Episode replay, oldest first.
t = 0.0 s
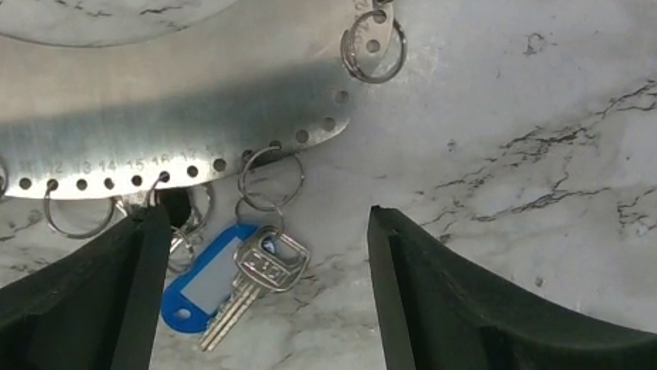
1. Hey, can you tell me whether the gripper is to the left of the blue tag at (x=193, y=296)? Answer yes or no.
No.
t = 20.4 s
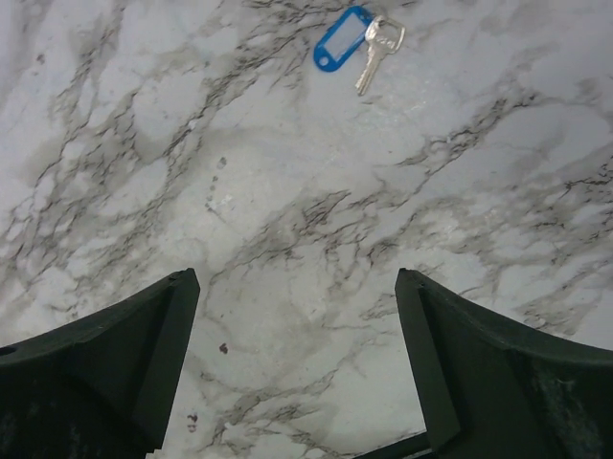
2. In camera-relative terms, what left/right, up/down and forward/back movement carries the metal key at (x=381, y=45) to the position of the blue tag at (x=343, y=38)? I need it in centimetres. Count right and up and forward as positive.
-2.6, +0.5, +0.1
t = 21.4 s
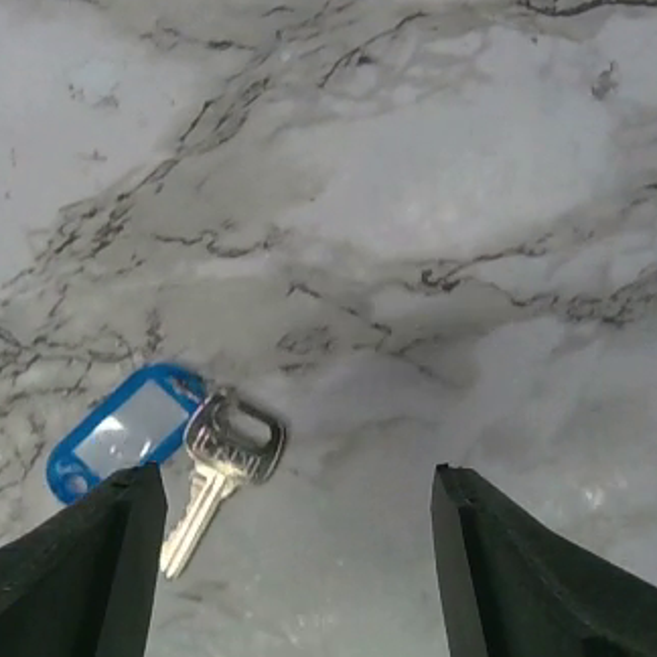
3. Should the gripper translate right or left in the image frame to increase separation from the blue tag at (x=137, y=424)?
right
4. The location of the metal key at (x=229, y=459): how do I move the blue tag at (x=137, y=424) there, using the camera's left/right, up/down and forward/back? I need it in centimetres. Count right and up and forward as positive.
+2.4, -0.9, +0.1
